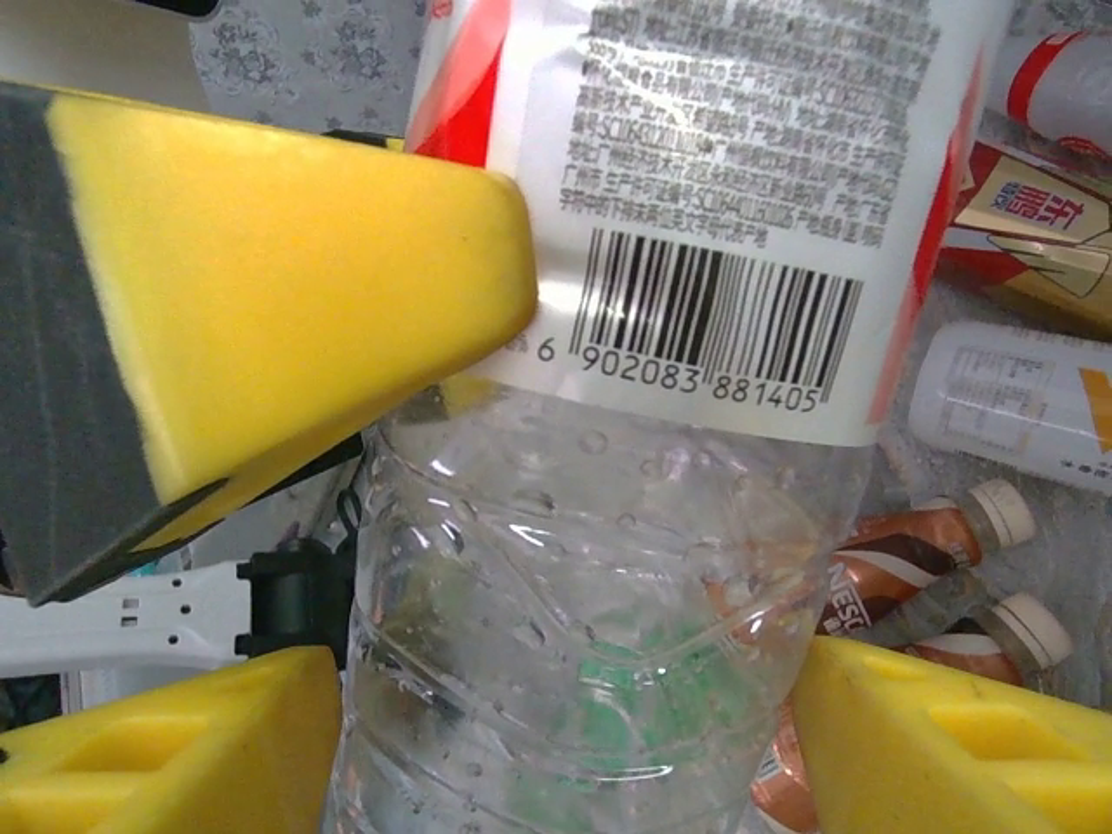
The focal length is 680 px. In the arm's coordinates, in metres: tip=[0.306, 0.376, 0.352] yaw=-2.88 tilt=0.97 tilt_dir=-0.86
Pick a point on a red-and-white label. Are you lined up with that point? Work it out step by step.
Red-and-white label: pixel (735, 169)
Where the gripper would land if it went straight down: (565, 674)
Offset right in the image ≈ 0.041 m
Offset up in the image ≈ 0.042 m
Image right, in the arm's axes = (cos(yaw), sin(yaw)) = (cos(-2.88), sin(-2.88)) = (-0.966, -0.259)
Image up, in the arm's axes = (-sin(yaw), cos(yaw)) = (0.259, -0.966)
Move = offset right × image right + offset up × image up = 0.041 × (-0.966, -0.259) + 0.042 × (0.259, -0.966) = (-0.029, -0.051) m
Goal = tip + move = (0.306, 0.376) + (-0.029, -0.051) = (0.277, 0.325) m
Length of the move = √((-0.029)² + (-0.051)²) = 0.059 m
Lined up (within 0.02 m)? 0.059 ≥ 0.02, so no
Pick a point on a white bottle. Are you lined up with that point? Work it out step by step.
White bottle: pixel (1017, 398)
Where the gripper would land if it went straight down: (565, 674)
Offset right in the image ≈ 0.077 m
Offset up in the image ≈ 0.116 m
Image right, in the arm's axes = (cos(yaw), sin(yaw)) = (cos(-2.88), sin(-2.88)) = (-0.966, -0.259)
Image up, in the arm's axes = (-sin(yaw), cos(yaw)) = (0.259, -0.966)
Move = offset right × image right + offset up × image up = 0.077 × (-0.966, -0.259) + 0.116 × (0.259, -0.966) = (-0.044, -0.132) m
Goal = tip + move = (0.306, 0.376) + (-0.044, -0.132) = (0.262, 0.244) m
Length of the move = √((-0.044)² + (-0.132)²) = 0.139 m
Lined up (within 0.02 m)? 0.139 ≥ 0.02, so no
